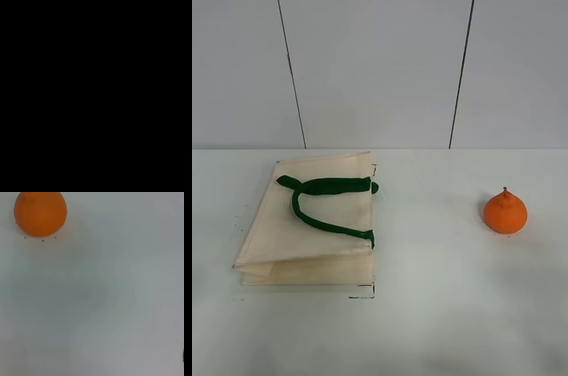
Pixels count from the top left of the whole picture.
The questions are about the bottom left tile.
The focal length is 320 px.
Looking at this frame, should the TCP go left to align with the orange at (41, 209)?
yes
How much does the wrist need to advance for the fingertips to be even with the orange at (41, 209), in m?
0.333 m
